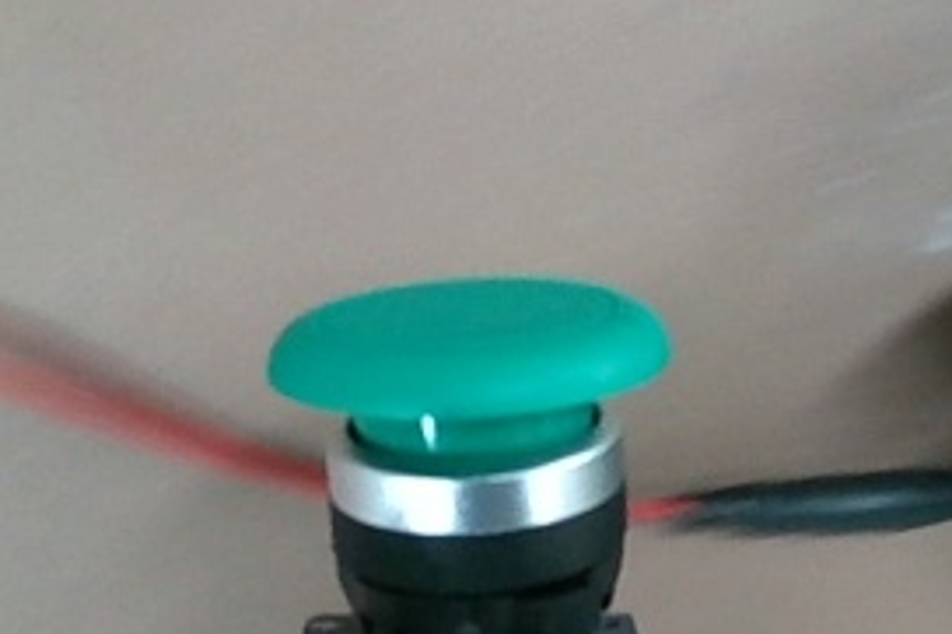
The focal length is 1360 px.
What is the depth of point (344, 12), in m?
0.224
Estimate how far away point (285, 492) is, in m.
0.237
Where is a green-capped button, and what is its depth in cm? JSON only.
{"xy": [463, 373], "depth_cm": 12.6}
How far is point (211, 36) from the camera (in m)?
0.224
